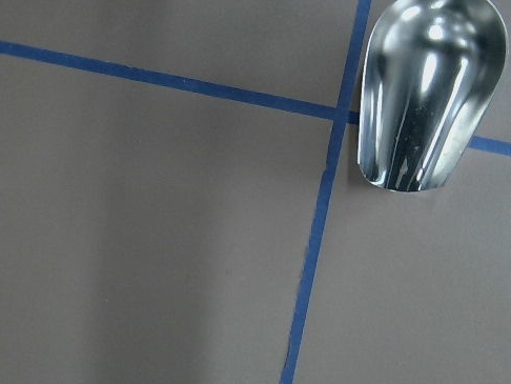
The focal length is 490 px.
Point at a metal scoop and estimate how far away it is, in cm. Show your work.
Position in the image: (437, 44)
Edges: (368, 48), (498, 80)
Size in pixels = √((498 - 368)² + (80 - 48)²) = 134 px
Physical size ≈ 9.3 cm
Distance from the camera = focal length · physical size / size in pixels = 490 · 9.3 / 134 = 34.0 cm
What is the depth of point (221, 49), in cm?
38.1
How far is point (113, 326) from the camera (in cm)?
38.5
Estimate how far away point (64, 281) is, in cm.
38.4
